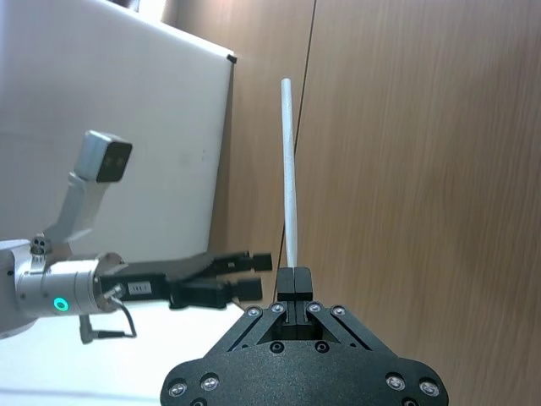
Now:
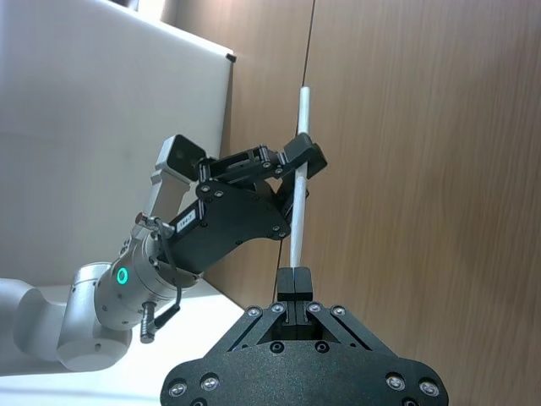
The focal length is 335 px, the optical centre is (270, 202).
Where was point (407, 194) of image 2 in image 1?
[407, 195]
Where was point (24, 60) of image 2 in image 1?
[24, 60]
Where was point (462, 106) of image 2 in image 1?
[463, 108]
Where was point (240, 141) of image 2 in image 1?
[240, 145]
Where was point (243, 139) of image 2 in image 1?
[243, 143]
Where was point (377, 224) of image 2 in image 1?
[377, 226]
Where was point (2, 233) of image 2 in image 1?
[2, 234]
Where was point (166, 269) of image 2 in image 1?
moved
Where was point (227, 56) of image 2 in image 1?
[228, 57]
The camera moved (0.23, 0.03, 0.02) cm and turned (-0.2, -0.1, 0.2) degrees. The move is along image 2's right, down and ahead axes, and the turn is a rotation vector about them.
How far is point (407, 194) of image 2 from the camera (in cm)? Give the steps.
Same point in image 1: (407, 195)
Lens distortion: small
Without the rotation = (407, 195) rotated by (0.2, 0.1, -0.2) degrees = (408, 193)
Disparity in x = 408 - 407 = 1 px, too small to triangulate
Depth ≈ 49.8 cm
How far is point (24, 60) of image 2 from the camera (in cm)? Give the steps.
Same point in image 1: (24, 60)
Lens distortion: small
Without the rotation = (24, 60) rotated by (0.2, 0.1, -0.2) degrees = (24, 60)
Disparity in x = 24 - 24 = 0 px, too small to triangulate
Depth ≈ 75.3 cm
